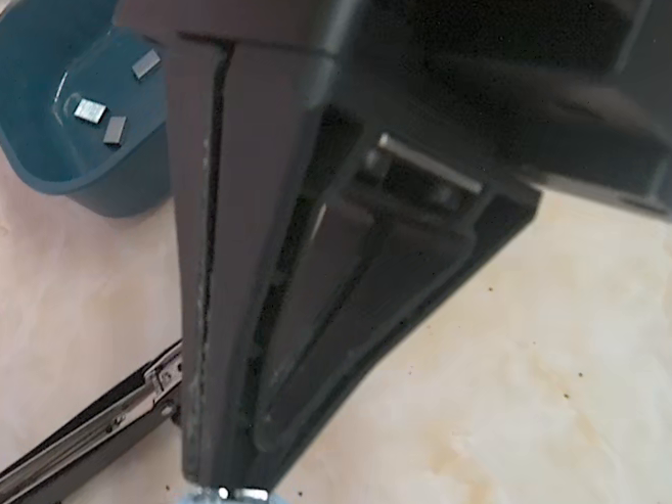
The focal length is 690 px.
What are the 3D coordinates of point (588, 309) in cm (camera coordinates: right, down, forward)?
(10.3, 2.1, 31.9)

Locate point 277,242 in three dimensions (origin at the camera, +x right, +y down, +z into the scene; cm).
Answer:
(-1.0, -0.2, 10.6)

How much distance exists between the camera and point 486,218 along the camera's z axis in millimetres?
133

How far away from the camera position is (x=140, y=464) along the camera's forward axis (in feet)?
1.15

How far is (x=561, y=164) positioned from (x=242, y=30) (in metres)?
0.06

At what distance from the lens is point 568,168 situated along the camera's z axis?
11.9 centimetres

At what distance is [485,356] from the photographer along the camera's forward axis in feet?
1.06

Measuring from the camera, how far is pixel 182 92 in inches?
4.60

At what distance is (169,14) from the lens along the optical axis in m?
0.12

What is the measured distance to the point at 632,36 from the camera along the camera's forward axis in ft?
0.29

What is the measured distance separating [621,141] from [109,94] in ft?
1.27

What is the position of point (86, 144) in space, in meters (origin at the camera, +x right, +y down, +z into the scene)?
(-0.166, -0.066, 0.428)

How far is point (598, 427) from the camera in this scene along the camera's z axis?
30.4 cm

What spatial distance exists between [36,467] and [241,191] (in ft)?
0.94

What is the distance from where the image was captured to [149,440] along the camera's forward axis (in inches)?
13.90

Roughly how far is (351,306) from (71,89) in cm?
38.2
